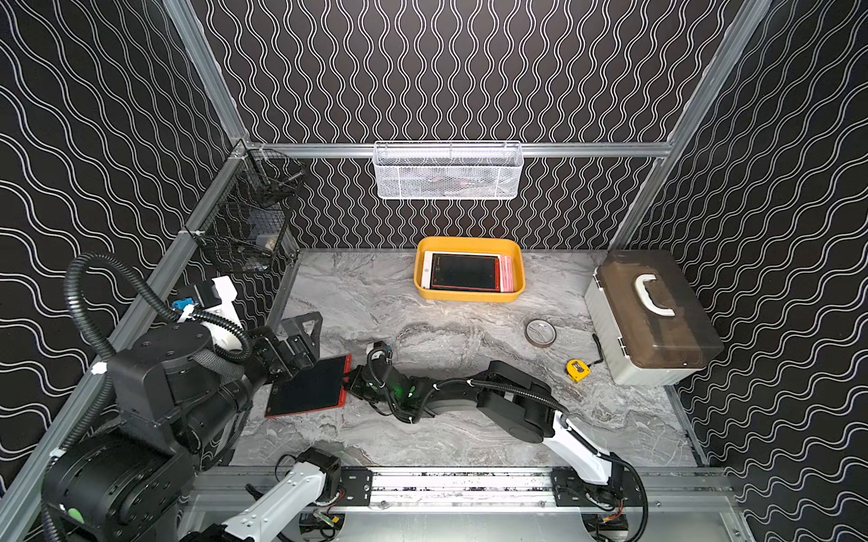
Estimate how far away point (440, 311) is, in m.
1.062
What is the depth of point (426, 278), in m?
1.121
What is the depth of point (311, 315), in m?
0.461
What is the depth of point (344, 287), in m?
1.125
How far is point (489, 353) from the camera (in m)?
0.977
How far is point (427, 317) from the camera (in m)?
1.049
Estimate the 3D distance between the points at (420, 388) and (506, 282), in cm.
52.7
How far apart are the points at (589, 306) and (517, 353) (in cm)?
28.4
